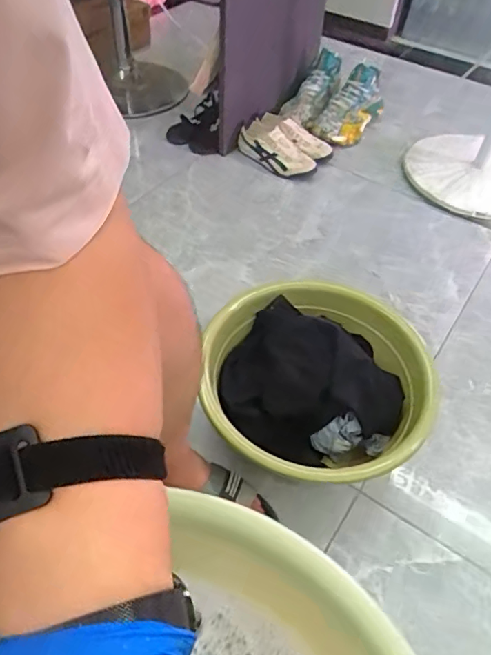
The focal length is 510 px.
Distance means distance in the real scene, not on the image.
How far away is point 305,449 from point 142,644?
26.41 inches

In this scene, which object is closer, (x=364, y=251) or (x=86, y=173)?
(x=86, y=173)

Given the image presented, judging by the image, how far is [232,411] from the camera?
0.804 metres

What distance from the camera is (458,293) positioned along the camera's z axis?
3.544ft

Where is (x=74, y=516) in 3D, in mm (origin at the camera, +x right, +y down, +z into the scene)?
(-72, 79, 214)

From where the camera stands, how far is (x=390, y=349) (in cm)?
87.6

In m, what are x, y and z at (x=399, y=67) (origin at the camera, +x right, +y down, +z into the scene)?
(0.492, -0.831, 1.622)

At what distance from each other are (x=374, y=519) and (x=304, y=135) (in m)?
0.985

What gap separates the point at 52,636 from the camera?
20.0 cm

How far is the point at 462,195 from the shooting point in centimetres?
135.1

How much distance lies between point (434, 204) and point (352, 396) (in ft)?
2.286

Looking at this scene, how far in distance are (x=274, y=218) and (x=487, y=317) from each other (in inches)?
20.82

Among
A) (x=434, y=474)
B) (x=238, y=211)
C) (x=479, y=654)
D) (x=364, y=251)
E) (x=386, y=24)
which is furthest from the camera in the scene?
(x=386, y=24)

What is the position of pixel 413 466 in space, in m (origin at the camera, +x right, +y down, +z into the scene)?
(0.289, 0.239, 0.874)

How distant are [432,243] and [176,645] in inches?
46.82

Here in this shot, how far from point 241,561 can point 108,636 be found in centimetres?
18.0

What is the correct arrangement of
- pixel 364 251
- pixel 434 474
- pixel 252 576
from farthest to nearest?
pixel 364 251 → pixel 434 474 → pixel 252 576

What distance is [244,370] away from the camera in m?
0.822

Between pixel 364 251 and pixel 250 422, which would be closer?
pixel 250 422

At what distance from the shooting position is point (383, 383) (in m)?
0.809

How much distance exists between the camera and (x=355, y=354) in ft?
2.735

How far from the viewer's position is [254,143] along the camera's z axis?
133.2 cm
